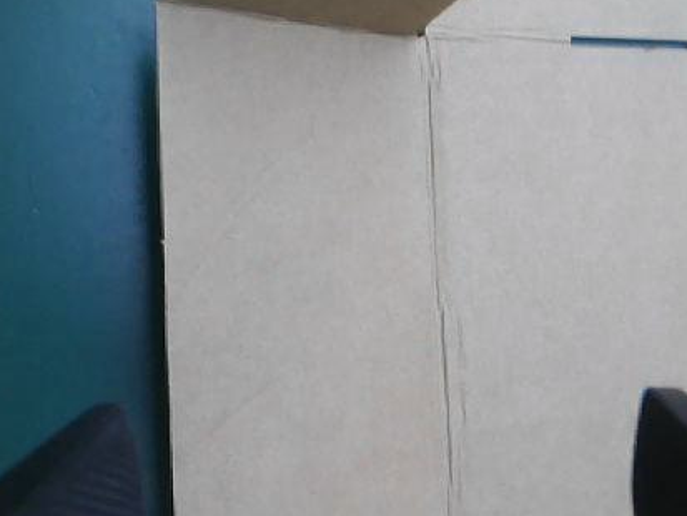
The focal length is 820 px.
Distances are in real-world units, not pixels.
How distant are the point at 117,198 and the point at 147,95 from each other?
0.116 feet

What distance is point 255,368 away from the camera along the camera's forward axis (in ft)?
0.916

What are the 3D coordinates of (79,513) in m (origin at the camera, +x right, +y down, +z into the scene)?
(-0.031, 0.030, 0.100)

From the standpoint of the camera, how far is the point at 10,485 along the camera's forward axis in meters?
0.095

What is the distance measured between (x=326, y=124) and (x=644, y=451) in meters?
0.197

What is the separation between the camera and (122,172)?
269mm

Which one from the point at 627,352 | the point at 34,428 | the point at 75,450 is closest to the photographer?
the point at 75,450

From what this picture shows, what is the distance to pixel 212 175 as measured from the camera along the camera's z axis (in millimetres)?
277

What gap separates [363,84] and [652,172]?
12.7cm

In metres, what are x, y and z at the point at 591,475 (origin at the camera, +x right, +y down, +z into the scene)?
(0.096, 0.084, 0.319)

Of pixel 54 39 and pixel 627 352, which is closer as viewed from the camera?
pixel 54 39

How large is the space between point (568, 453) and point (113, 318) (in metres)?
0.176

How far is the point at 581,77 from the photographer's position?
321 mm

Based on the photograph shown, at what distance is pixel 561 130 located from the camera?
0.318 meters

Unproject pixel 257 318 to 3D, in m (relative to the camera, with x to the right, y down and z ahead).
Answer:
(-0.029, 0.021, 0.280)

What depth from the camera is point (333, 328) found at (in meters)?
0.288

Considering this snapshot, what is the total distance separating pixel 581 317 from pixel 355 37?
0.138 m

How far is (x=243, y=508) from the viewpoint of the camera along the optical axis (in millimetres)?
277

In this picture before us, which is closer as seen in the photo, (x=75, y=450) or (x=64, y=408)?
(x=75, y=450)

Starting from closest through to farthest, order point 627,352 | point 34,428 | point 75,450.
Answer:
point 75,450
point 34,428
point 627,352

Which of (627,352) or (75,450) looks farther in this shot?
(627,352)

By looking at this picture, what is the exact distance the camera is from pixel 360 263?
0.958 feet

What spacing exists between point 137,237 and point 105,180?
0.067 ft
